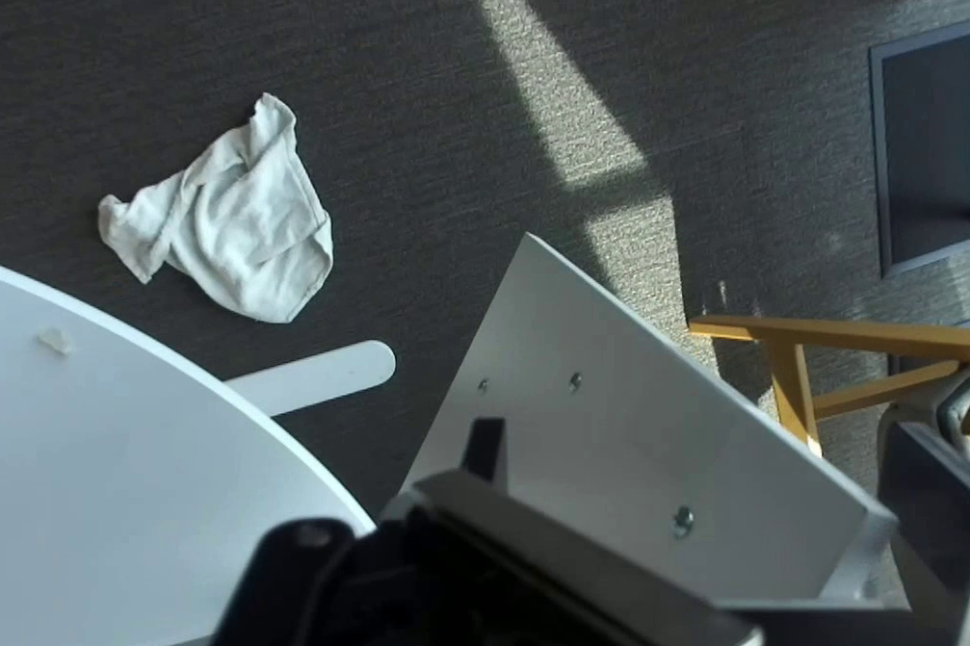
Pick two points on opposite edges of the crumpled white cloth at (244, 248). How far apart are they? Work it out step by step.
Physical span: about 29.1 cm
Edges: (190, 164), (290, 320)
Apparent span = sqrt((290 - 190)^2 + (320 - 164)^2) = 185 px
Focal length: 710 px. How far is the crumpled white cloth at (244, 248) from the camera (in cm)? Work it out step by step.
Distance from the camera = focal length * physical span / apparent span = 710 * 29.1 / 185 = 111.7 cm
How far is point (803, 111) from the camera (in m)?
1.464
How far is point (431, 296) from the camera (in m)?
1.365
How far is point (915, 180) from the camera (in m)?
1.567
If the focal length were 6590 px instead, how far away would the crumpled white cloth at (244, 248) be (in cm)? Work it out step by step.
Distance from the camera = focal length * physical span / apparent span = 6590 * 29.1 / 185 = 1036.6 cm
